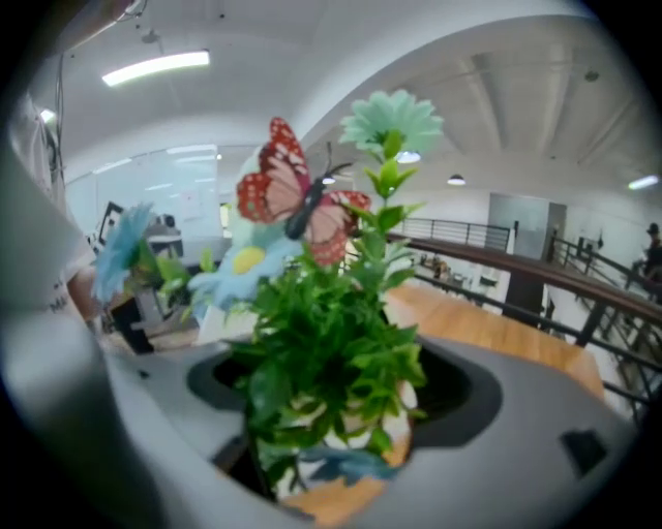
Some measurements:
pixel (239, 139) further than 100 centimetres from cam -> yes
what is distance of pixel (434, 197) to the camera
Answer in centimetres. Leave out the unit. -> 573.0
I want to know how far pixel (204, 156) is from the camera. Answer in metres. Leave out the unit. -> 1.766
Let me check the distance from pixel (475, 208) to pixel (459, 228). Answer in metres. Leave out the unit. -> 1.017
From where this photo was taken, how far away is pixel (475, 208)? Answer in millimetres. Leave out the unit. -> 4483
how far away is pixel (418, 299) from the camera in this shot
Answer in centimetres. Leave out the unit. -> 63.9
